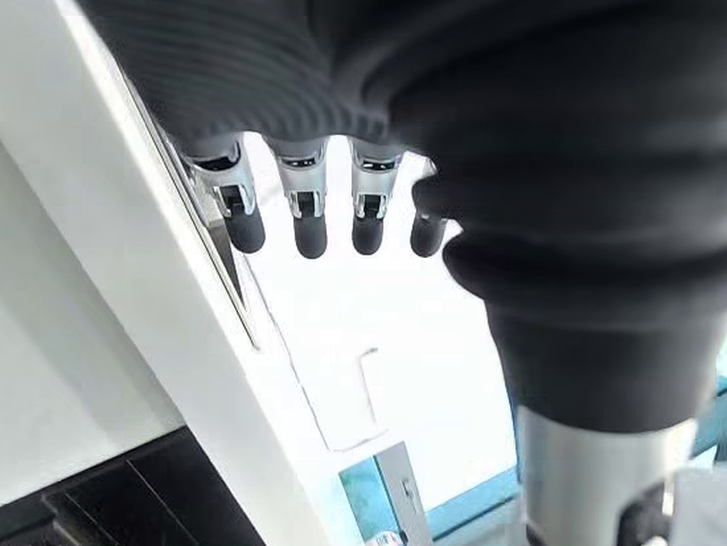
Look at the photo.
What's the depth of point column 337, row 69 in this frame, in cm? It's about 6 cm away.
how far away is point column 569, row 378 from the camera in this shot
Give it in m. Looks like 0.06 m.
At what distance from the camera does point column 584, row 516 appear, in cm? 7 cm from the camera.
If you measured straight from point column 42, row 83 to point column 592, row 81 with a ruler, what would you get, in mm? Straight line: 173 mm.
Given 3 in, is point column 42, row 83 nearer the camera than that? no
